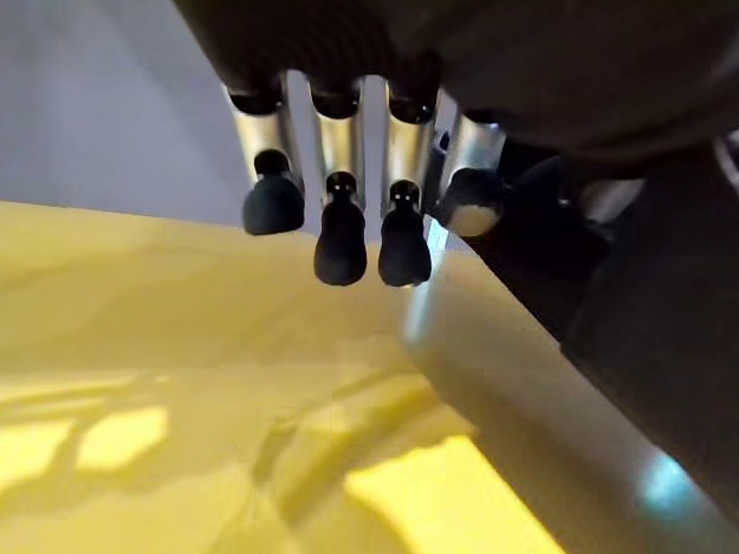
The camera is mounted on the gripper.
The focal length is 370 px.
what depth is the spot at pixel [274, 11] at
Answer in cm.
=> Roughly 6 cm.
What distance is there between the spot at pixel [78, 529] and the spot at pixel [473, 210]? Answer in cm.
=> Roughly 15 cm.
What depth would a depth sensor at the camera report for the spot at pixel [377, 432]? Answer in cm.
=> Roughly 15 cm.
Is the distance from the camera to the spot at pixel [78, 529] greater than the distance to the spot at pixel [376, 371]?
=> No.
which is deeper the spot at pixel [39, 19] or the spot at pixel [571, 162]
=> The spot at pixel [39, 19].
